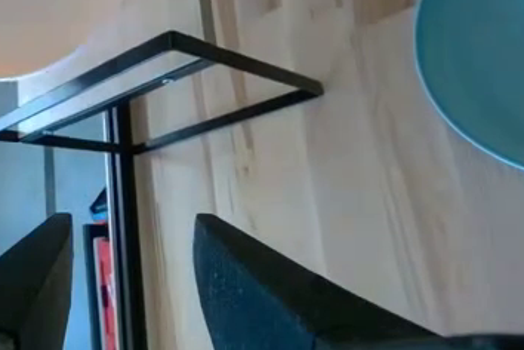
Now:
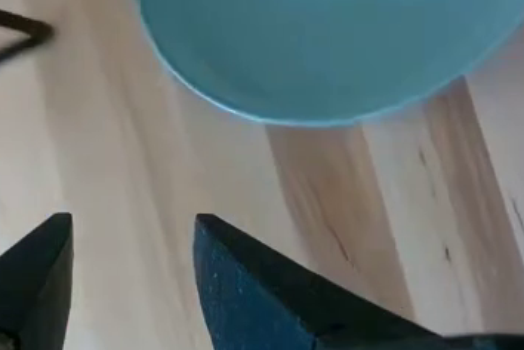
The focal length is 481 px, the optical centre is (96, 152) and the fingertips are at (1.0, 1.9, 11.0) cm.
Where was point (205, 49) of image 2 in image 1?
[490, 107]
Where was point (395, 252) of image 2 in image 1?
out of view
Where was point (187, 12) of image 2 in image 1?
[471, 73]
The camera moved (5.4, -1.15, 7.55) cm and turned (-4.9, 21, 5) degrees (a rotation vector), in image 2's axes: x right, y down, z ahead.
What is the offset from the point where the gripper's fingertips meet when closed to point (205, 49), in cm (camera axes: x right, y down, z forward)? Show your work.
In image 1: (490, 107)
Lens distortion: too large to triangulate
Depth by eye ≈ 26.3 cm
Right of the camera = (x - centre x) · depth / focal length = (205 - 96) · 26.3 / 481 = 6.0 cm
Down from the camera = (y - centre y) · depth / focal length = (49 - 152) · 26.3 / 481 = -5.6 cm
Offset = (right, down, depth) - fingertips = (6.0, -5.6, 26.3) - (1.0, 1.9, 11.0) = (5.0, -7.5, 15.3) cm
Between the fingers? no
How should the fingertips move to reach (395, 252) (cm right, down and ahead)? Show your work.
In image 1: out of view, so can't triangulate
Depth by eye ≈ 22.6 cm
Right of the camera ≈ 14.2 cm
Down from the camera ≈ 4.8 cm
Offset = (right, down, depth) - fingertips = (14.2, 4.8, 22.6) - (1.0, 1.9, 11.0) = (13.2, 2.9, 11.6) cm
Between the fingers? no
